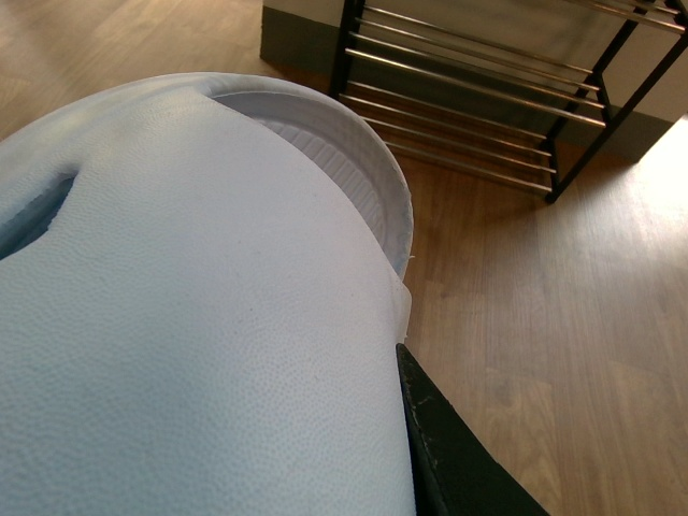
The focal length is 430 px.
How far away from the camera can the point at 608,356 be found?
650 mm

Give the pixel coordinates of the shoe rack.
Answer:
(473,106)

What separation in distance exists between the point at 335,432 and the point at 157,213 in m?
0.044

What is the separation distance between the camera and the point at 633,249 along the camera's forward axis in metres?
0.803

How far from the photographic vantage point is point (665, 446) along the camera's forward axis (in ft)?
1.923

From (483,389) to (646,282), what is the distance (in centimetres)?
42.3

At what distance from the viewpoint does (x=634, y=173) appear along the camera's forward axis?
951 mm

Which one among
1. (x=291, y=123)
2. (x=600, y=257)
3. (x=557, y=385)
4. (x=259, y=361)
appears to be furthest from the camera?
(x=600, y=257)

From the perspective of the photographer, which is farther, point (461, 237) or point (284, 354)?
point (461, 237)

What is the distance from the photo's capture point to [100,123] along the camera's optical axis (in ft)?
0.263

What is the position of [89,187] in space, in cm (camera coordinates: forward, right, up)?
(6.9, -4.2, 1.2)

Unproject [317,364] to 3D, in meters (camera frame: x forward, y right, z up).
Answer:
(0.065, -0.004, -0.015)

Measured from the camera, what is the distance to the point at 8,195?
6.9cm

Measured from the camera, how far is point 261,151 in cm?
8.4

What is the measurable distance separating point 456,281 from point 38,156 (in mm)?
650

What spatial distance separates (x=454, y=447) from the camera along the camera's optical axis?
0.066 meters

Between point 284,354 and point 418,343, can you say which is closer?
point 284,354

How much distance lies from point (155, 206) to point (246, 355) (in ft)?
0.094
